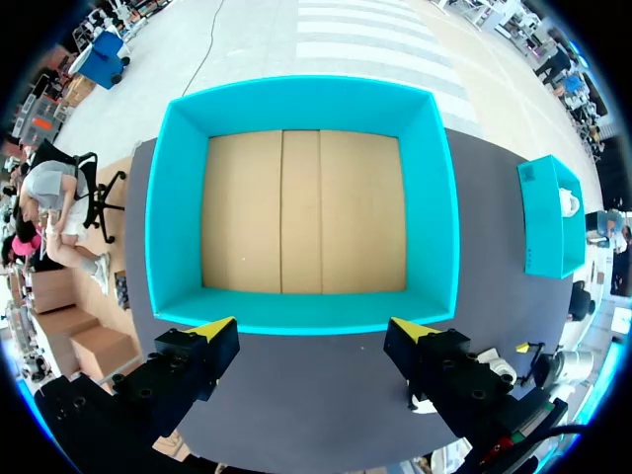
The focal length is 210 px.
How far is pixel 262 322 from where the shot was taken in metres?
0.21

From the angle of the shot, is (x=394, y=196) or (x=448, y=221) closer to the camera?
(x=448, y=221)

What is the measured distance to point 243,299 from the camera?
0.29 meters

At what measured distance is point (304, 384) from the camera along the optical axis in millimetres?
337

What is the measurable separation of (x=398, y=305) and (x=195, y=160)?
1.273 feet

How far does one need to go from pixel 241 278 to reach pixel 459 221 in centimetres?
42.2

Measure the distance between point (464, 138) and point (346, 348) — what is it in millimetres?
513

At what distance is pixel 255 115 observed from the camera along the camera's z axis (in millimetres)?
278

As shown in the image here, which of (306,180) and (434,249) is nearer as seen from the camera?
(434,249)

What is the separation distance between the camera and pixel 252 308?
0.26m

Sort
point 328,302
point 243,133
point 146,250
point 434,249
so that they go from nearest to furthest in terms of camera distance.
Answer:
point 146,250 → point 434,249 → point 328,302 → point 243,133

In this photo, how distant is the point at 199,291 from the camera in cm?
30.7

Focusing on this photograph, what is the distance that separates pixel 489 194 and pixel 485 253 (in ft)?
0.45

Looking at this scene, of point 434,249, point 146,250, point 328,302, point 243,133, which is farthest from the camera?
point 243,133

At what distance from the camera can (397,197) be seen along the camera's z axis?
335mm

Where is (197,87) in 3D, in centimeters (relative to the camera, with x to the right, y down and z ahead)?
(-33.5, -44.3, 40.4)

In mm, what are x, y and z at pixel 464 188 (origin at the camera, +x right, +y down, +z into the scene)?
(312, -112, 340)

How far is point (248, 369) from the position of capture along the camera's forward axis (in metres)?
0.34

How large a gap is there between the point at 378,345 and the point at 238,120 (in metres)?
0.46

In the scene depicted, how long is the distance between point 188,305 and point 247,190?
0.21m

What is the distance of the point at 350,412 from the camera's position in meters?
0.34

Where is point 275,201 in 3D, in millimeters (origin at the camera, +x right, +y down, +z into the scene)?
(-63, -65, 331)

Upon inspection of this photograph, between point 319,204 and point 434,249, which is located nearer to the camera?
point 434,249
